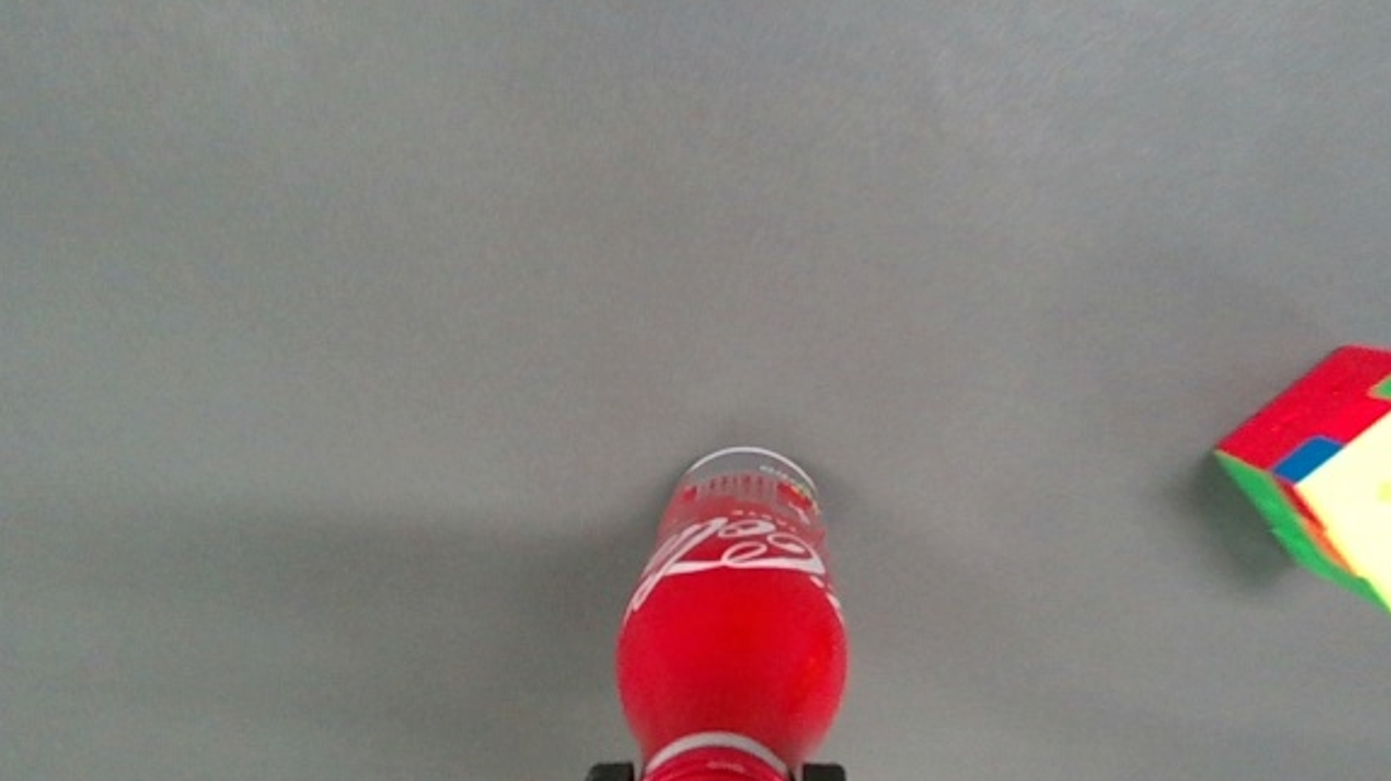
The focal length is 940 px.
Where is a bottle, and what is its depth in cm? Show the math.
Pixel: (734, 651)
Endpoints: (622, 704), (838, 704)
Span in the image = 838 - 622 = 216 px
Actual span ≈ 4.5 cm
Distance from the camera = focal length · actual span / span in the image = 940 · 4.5 / 216 = 19.6 cm
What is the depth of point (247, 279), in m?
0.30
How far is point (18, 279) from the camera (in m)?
0.30
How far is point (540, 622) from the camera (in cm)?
33.3
